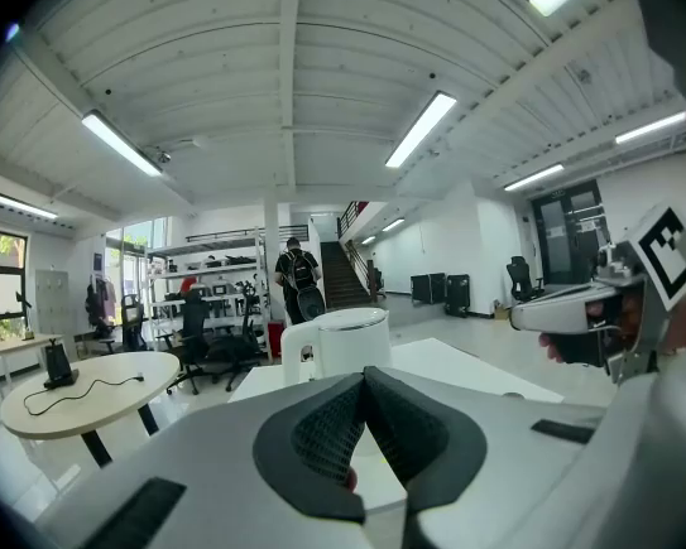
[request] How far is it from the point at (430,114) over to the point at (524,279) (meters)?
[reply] 3.03 m
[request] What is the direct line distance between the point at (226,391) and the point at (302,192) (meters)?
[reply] 3.00 m
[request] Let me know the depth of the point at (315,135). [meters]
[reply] 1.94 m
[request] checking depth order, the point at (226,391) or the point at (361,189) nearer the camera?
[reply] The point at (226,391)
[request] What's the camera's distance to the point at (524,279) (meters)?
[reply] 2.44 m
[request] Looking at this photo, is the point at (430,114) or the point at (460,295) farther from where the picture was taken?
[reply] The point at (460,295)
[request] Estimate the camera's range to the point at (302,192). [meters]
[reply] 3.09 m
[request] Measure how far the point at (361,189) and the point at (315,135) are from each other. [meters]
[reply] 1.51 m
